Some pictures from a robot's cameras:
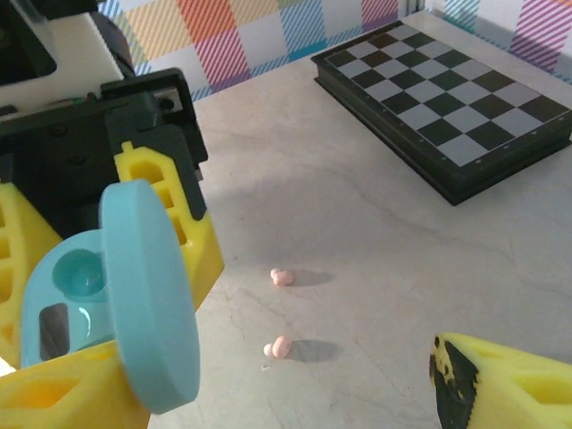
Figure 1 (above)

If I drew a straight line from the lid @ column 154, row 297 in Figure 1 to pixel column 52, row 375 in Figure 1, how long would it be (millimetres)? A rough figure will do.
About 23 millimeters
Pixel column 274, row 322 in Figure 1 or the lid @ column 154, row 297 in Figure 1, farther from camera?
Pixel column 274, row 322 in Figure 1
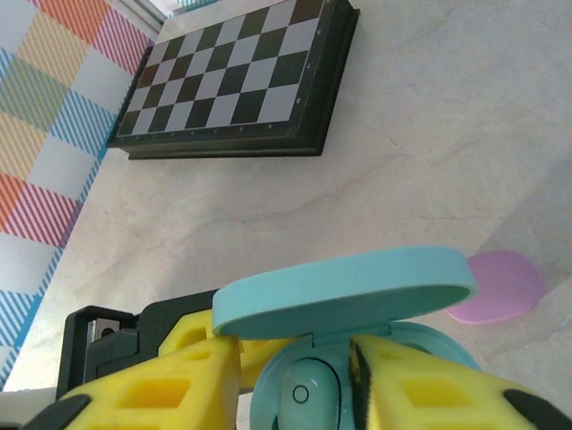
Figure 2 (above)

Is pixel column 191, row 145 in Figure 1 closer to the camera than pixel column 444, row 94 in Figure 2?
Yes
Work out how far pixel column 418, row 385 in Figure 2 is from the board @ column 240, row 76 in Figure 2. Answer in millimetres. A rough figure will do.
About 407 millimeters
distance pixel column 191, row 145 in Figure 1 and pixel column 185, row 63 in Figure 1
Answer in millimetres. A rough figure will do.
About 609 millimeters
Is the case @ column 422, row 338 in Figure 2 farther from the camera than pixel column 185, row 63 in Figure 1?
No
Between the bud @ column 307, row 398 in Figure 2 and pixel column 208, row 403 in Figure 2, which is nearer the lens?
Pixel column 208, row 403 in Figure 2
